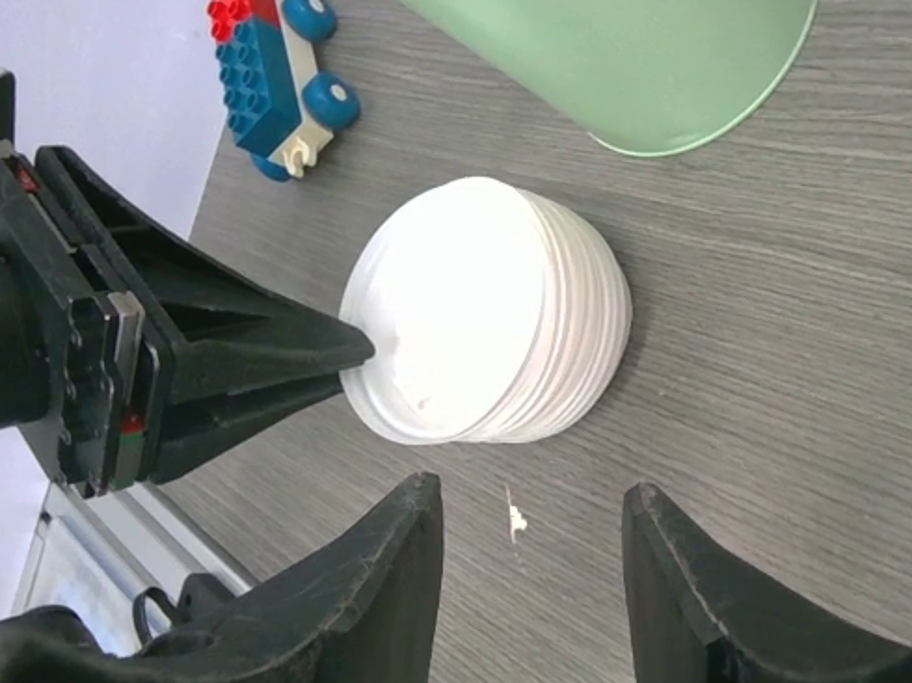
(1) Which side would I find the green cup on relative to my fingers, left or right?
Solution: right
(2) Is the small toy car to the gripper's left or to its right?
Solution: left
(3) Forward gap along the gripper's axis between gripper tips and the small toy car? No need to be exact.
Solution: 289 millimeters
